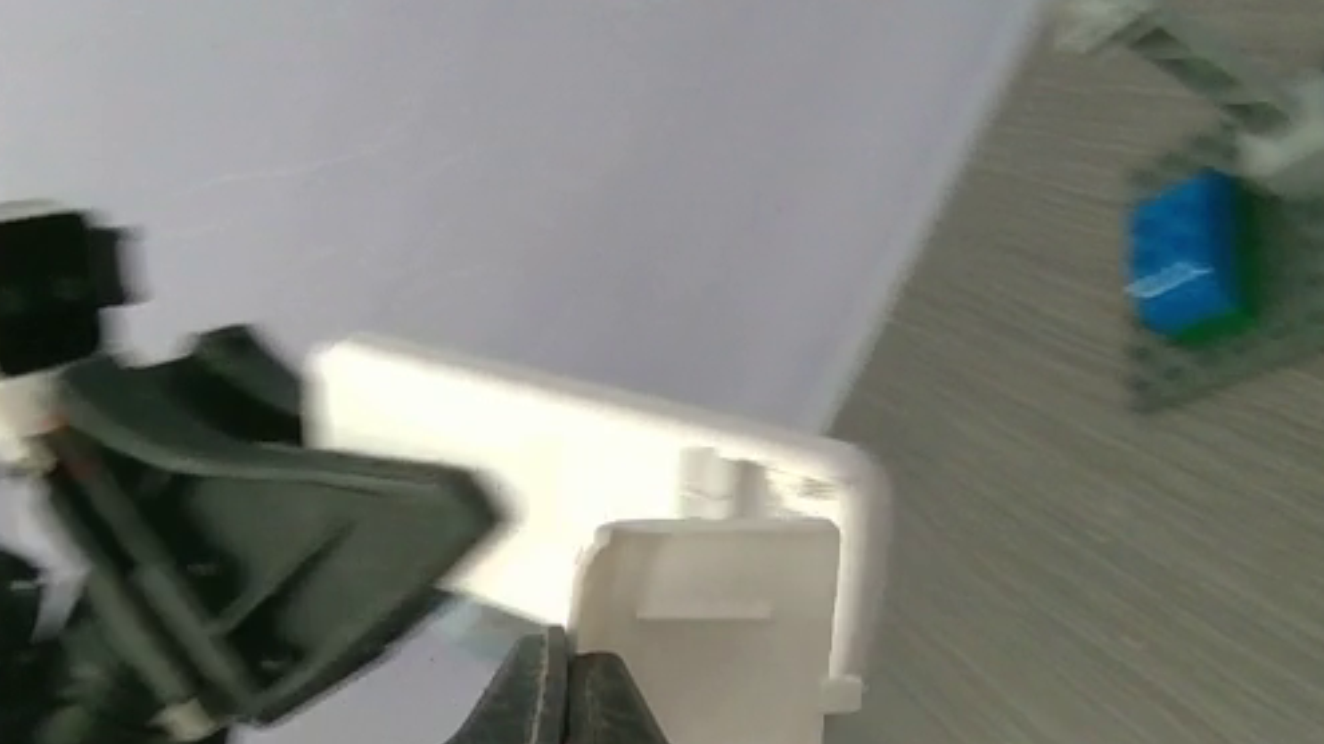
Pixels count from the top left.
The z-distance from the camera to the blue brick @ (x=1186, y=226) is 461 mm.
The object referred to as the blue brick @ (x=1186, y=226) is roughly 63 mm long.
